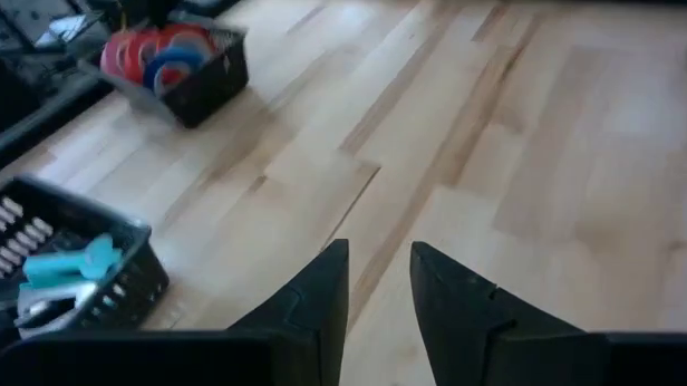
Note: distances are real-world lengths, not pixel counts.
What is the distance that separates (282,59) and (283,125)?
4.60 inches

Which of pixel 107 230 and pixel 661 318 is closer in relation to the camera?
pixel 661 318

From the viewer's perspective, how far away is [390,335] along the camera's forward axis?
19.4 cm

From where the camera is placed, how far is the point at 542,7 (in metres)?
0.375

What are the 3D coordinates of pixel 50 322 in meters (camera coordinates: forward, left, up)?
(0.216, 0.176, -0.078)

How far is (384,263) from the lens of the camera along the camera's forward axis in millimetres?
222

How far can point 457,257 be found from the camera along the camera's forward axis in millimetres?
216

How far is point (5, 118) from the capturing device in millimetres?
2161

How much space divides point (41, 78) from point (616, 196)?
337.7cm

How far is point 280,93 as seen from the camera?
0.363 m

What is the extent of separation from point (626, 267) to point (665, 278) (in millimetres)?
17

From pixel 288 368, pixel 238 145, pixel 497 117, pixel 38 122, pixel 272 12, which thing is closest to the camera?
pixel 288 368

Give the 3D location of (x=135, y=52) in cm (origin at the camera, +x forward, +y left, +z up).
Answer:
(35.5, 20.5, 13.8)

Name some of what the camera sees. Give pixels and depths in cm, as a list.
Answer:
- blue roll (170, 61): 35.1 cm

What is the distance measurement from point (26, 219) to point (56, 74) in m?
3.192

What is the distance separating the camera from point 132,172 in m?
0.327

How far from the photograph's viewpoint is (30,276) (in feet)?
0.722

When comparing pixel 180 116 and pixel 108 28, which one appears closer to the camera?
pixel 180 116
